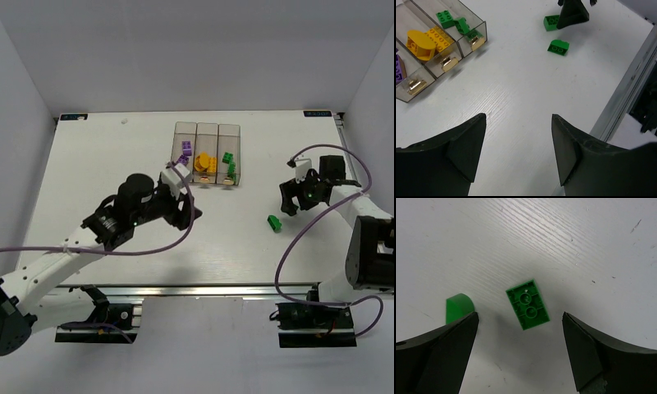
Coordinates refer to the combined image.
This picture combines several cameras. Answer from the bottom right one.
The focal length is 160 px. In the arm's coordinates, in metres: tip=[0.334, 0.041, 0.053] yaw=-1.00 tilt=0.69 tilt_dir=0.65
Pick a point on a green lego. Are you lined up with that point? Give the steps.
Green lego: at (528, 304)
Going straight down, the gripper lands at: (522, 309)
Offset right in the picture ≈ 0.007 m
Offset up in the picture ≈ 0.006 m
Picture right, in the arm's axes = (cos(yaw), sin(yaw)) = (cos(-1.00), sin(-1.00)) = (0.540, -0.841)
Picture up, in the arm's axes = (-sin(yaw), cos(yaw)) = (0.841, 0.540)
Move = offset right × picture right + offset up × picture up = 0.007 × (0.540, -0.841) + 0.006 × (0.841, 0.540) = (0.009, -0.003) m
New position = tip + move = (0.334, 0.041) + (0.009, -0.003) = (0.343, 0.038) m
Length of the move = √(0.009² + (-0.003)²) = 0.009 m
Lined up (within 0.02 m)? 0.009 < 0.02, so yes
